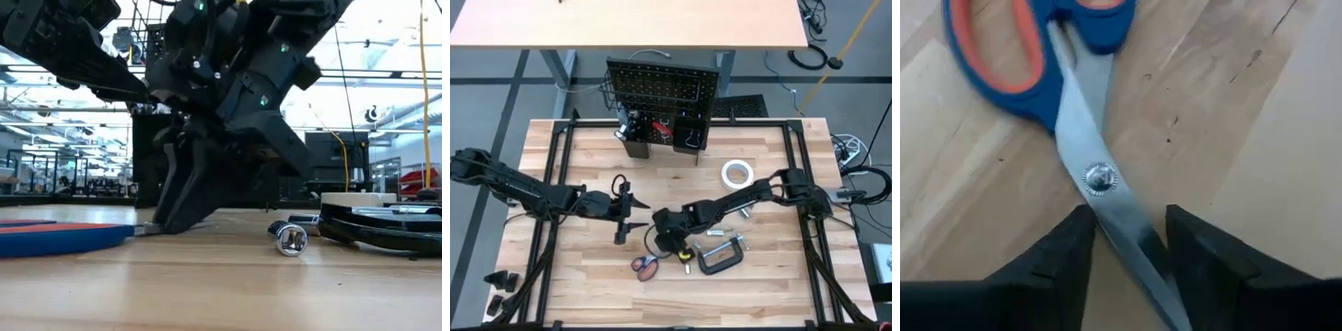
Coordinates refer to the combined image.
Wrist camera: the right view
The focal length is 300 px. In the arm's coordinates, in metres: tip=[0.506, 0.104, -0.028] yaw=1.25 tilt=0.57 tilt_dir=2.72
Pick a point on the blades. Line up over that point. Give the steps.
Blades: pixel (1118, 216)
Where the gripper would land: (1125, 217)
Offset right in the image ~ -0.003 m
Offset up in the image ~ 0.000 m
Image right, in the arm's axes = (cos(yaw), sin(yaw)) = (cos(1.25), sin(1.25)) = (0.315, 0.949)
Image up, in the arm's axes = (-sin(yaw), cos(yaw)) = (-0.949, 0.315)
Move = offset right * image right + offset up * image up = -0.003 * (0.315, 0.949) + 0.000 * (-0.949, 0.315) = (-0.001, -0.003) m
Target = tip + move = (0.506, 0.104) + (-0.001, -0.003) = (0.505, 0.101) m
Length of the move = sqrt((-0.001)**2 + (-0.003)**2) = 0.003 m
Already lined up (within 0.02 m)? 0.003 < 0.02, so yes
